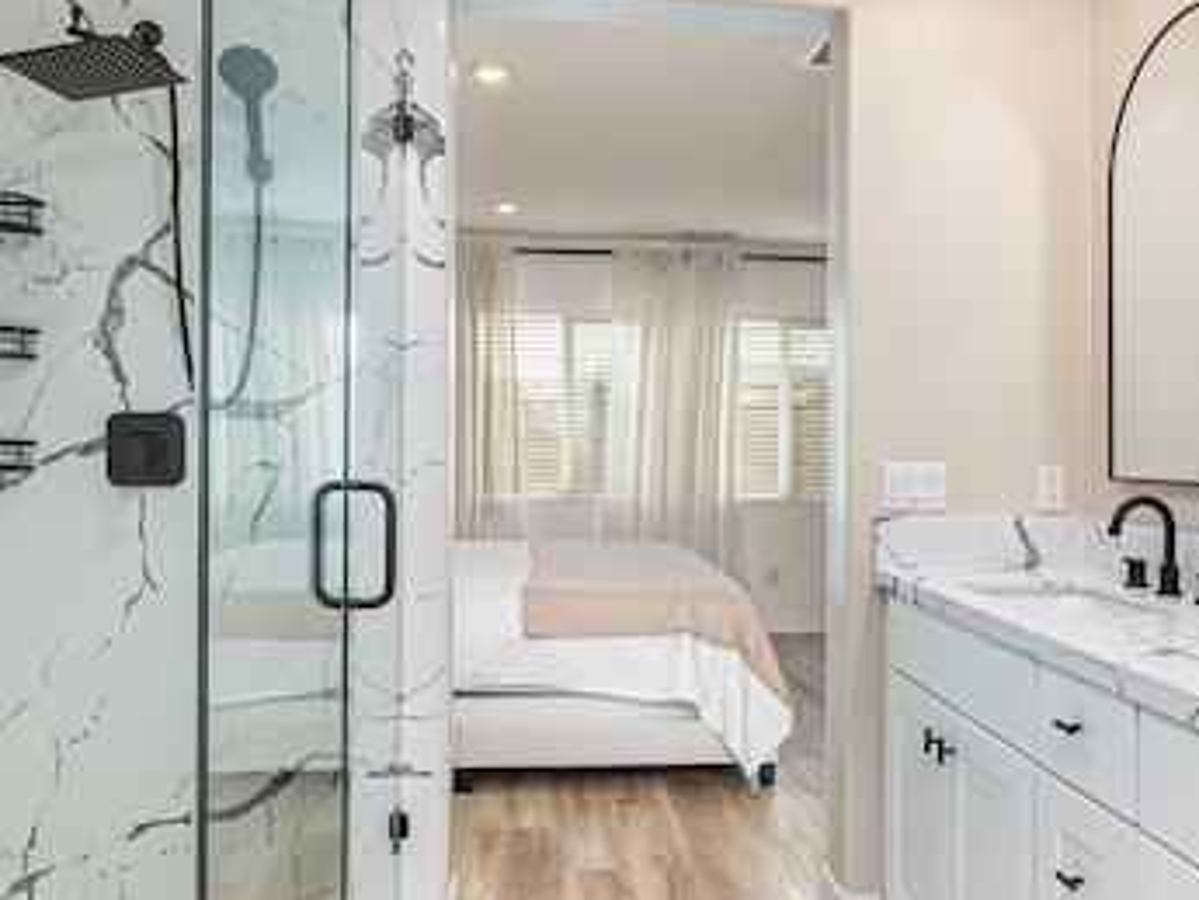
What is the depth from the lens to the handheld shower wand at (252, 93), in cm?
143.5
